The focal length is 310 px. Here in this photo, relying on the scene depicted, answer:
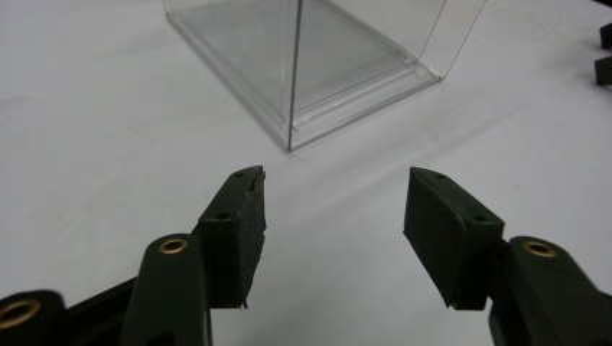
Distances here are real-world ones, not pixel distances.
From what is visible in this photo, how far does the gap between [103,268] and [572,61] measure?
41.6cm

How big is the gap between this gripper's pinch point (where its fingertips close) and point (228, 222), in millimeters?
52

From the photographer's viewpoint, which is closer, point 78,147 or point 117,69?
point 78,147

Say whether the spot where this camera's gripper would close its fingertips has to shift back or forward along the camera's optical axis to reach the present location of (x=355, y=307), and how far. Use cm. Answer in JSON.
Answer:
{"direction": "forward", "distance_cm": 2.6}

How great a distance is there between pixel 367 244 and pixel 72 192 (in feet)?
0.507

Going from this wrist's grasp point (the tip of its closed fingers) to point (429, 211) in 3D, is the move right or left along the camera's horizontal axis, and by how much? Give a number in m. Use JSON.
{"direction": "right", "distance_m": 0.024}

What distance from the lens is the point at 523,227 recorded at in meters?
0.176

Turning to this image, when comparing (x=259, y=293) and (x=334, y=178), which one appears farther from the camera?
(x=334, y=178)

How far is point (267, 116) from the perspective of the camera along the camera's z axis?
0.209 metres

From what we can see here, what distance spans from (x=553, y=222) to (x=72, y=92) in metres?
0.309

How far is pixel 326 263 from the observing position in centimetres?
15.2

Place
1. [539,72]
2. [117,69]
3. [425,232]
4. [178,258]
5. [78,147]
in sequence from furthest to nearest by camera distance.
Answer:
[539,72]
[117,69]
[78,147]
[425,232]
[178,258]

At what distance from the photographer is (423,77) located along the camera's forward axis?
257mm

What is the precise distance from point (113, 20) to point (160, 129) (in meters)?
0.144

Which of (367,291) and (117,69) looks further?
(117,69)

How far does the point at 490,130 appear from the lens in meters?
0.226

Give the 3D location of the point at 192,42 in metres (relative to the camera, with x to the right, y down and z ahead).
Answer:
(-0.092, -0.106, 0.252)

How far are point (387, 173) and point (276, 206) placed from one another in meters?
0.071

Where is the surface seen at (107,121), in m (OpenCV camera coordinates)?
(-0.123, -0.032, 0.193)

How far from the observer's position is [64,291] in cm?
13.2

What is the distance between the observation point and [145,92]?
0.212 m

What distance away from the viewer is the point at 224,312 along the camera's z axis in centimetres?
13.4

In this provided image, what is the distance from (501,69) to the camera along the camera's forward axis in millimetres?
280

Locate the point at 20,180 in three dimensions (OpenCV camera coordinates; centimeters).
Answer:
(-14.9, 0.4, 16.2)

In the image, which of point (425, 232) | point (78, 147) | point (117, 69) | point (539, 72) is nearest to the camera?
point (425, 232)

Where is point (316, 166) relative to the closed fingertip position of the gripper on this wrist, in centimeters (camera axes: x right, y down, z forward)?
(-0.3, -1.2, 7.5)

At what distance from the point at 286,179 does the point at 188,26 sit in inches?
6.82
